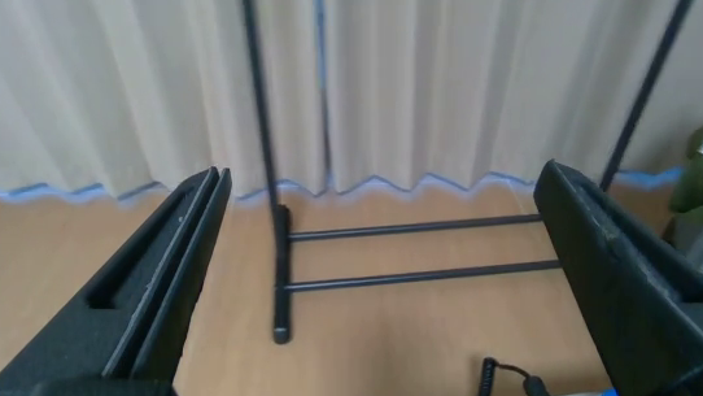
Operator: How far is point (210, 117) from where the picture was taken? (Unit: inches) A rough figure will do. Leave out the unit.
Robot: 45
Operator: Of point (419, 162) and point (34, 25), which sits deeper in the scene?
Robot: point (419, 162)
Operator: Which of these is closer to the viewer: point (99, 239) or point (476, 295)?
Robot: point (476, 295)
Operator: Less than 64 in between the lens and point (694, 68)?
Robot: yep
